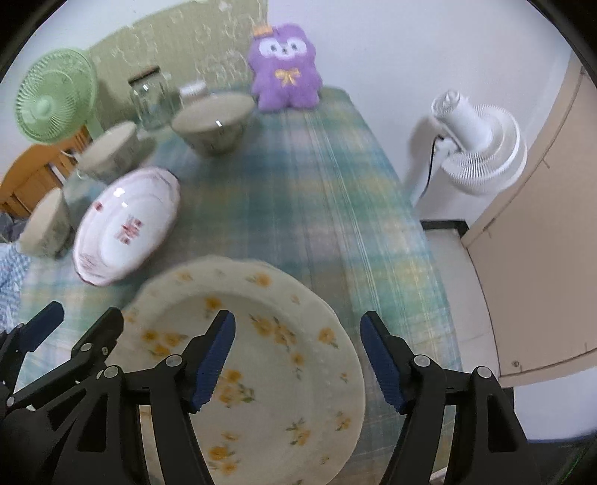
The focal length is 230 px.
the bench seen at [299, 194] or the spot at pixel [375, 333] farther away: the bench seen at [299, 194]
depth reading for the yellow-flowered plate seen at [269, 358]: 6.5 inches
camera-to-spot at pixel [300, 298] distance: 6.4 inches
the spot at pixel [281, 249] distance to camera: 9.1 inches
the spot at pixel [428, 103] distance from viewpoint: 19.0 inches
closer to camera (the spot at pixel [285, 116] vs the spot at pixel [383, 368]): the spot at pixel [383, 368]
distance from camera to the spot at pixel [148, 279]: 8.4 inches
